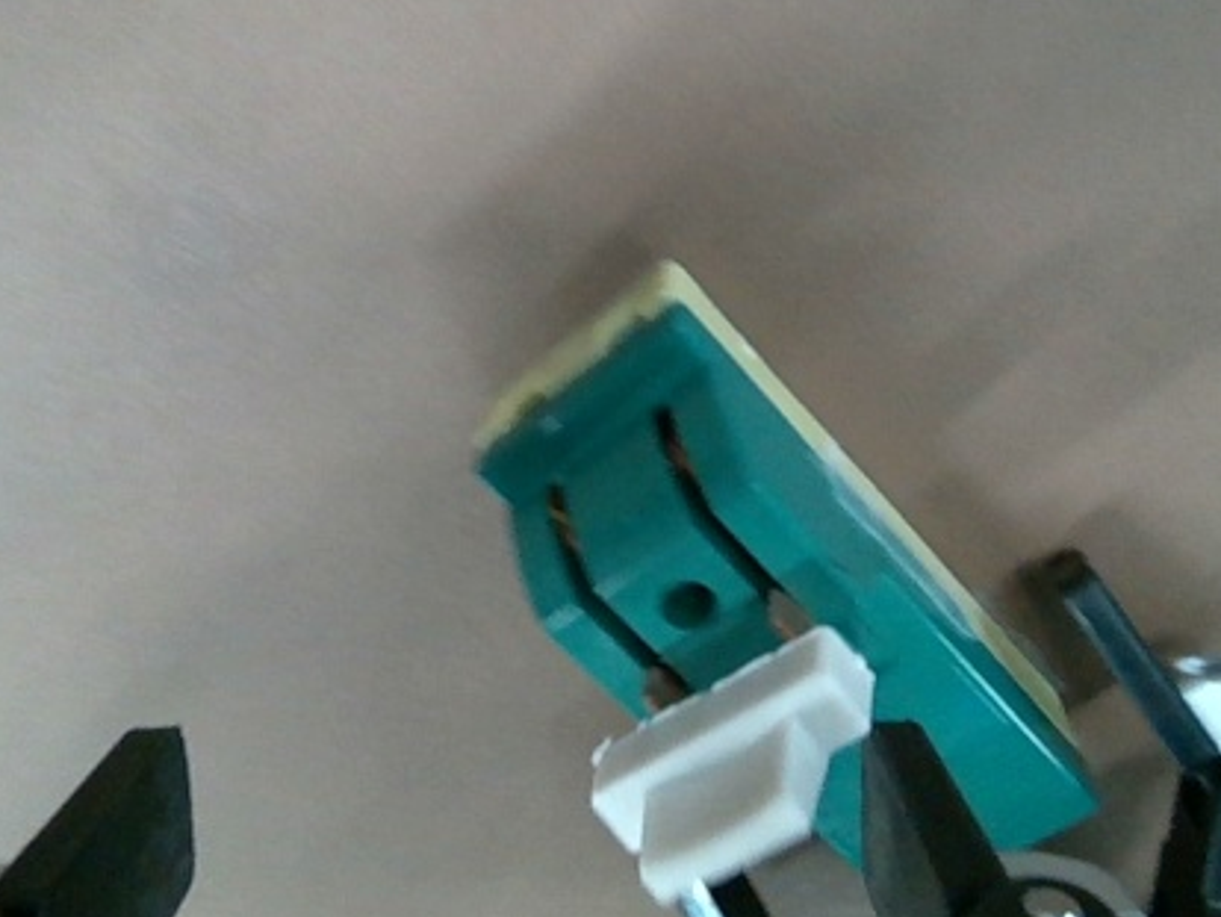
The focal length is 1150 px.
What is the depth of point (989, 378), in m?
0.20
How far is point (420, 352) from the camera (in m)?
0.20
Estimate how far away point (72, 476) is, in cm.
21.4
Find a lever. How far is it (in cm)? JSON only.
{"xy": [741, 753], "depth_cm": 15.3}
